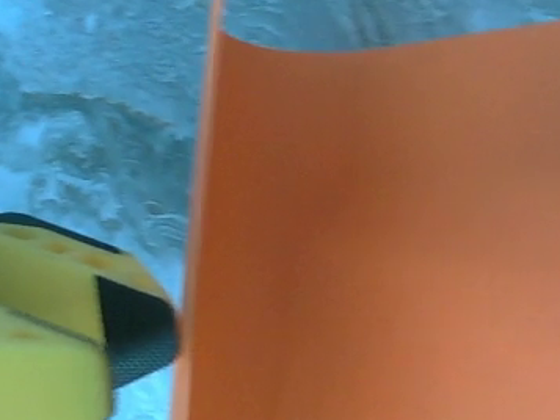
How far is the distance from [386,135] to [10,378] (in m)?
0.12

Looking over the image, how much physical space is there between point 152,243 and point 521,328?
16.0 centimetres

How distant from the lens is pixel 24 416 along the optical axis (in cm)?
10.4

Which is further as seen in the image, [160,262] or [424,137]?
[160,262]

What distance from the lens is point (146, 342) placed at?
144mm

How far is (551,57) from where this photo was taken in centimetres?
14.7

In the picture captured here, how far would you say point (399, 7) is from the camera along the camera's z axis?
0.586 feet

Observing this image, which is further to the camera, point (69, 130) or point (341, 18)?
point (69, 130)

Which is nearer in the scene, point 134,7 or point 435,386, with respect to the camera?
point 435,386

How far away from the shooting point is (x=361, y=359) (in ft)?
0.58

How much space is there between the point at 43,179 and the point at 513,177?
0.27m

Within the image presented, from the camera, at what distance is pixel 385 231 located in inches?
6.91

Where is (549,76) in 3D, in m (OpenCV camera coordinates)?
(0.063, -0.031, 0.147)

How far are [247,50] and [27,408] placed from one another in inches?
5.93

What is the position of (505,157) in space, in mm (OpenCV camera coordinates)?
(56, -13, 153)

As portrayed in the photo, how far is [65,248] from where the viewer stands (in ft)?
0.52

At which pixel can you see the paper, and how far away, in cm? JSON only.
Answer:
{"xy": [421, 273], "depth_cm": 16.6}

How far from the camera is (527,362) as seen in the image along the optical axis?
145 millimetres
